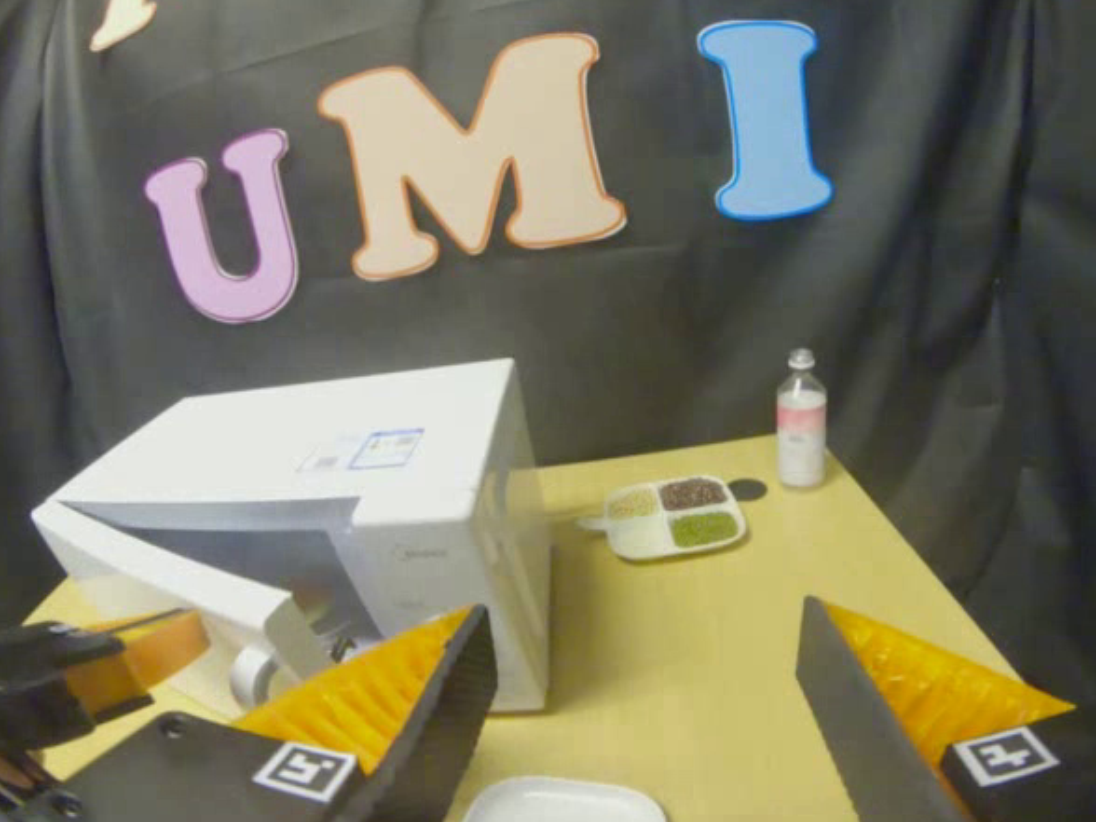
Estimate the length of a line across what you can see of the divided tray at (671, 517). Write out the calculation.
Physical size ~ 17.1 cm
Edges: (597, 529), (739, 509)
Apparent size = sqrt((739 - 597)**2 + (529 - 509)**2) = 143 px
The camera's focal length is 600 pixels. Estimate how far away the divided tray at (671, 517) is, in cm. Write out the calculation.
Depth = focal length * physical size / apparent size = 600 * 17.1 / 143 = 71.7 cm
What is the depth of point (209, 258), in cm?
71.2
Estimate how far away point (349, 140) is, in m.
0.67
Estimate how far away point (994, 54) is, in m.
0.62
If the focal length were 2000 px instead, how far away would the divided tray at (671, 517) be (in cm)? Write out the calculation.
Depth = focal length * physical size / apparent size = 2000 * 17.1 / 143 = 239.2 cm
